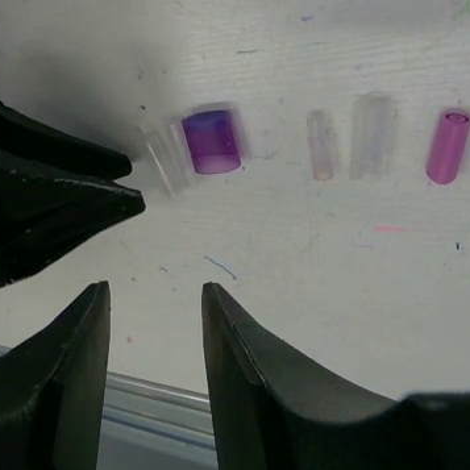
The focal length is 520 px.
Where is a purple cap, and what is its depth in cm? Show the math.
Location: (454, 123)
Opposite edges: (438, 183), (458, 111)
Size in the image = √((458 - 438)² + (183 - 111)²) = 75 px
Real size ≈ 3.4 cm
Depth = focal length · real size / size in the image = 520 · 3.4 / 75 = 23.6 cm
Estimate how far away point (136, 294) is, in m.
0.393
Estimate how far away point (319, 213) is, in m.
0.284
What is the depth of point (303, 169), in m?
0.274
